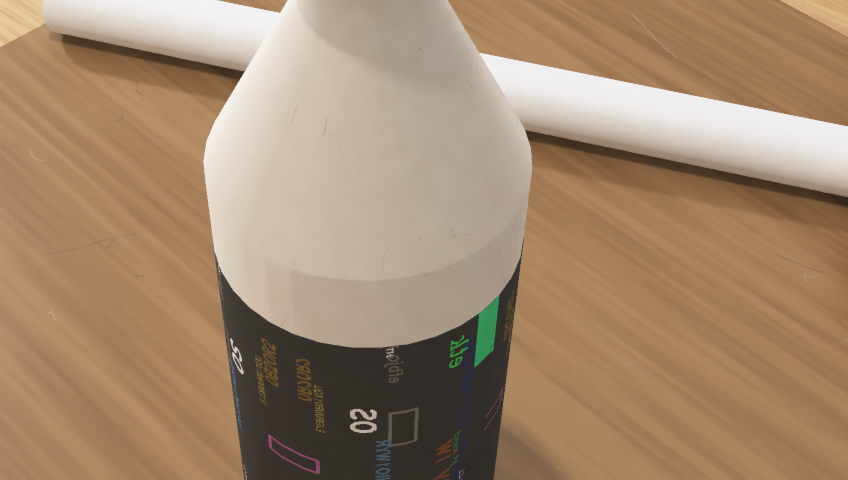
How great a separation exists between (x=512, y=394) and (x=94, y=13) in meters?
0.227

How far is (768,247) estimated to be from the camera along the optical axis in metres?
0.479

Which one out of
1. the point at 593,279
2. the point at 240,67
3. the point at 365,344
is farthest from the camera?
the point at 240,67

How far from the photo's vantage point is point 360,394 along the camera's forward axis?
0.292m

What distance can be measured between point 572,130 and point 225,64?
0.137 m

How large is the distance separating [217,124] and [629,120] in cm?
24.0

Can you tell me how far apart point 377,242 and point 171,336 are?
0.660ft

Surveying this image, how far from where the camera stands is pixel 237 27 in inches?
20.24

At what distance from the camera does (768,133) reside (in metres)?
0.483

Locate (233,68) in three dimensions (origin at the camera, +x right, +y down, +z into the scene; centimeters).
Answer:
(-7.4, -6.7, 52.6)

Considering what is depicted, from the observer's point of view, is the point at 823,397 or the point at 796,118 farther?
the point at 796,118

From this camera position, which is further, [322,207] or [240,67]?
[240,67]

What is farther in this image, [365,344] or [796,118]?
[796,118]

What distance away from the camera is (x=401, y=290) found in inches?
10.51

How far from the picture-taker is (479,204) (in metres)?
0.267

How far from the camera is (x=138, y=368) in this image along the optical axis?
43.5 cm

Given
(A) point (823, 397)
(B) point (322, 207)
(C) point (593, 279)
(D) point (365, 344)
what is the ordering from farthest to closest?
(C) point (593, 279) > (A) point (823, 397) > (D) point (365, 344) > (B) point (322, 207)

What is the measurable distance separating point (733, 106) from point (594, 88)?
0.167ft

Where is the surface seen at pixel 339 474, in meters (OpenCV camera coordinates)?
(-0.020, 0.055, 0.317)

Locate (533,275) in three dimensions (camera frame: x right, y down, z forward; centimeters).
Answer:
(3.8, 1.2, 46.7)

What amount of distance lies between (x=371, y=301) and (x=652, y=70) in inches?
11.88

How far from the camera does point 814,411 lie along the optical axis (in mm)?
432

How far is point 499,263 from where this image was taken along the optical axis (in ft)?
0.921
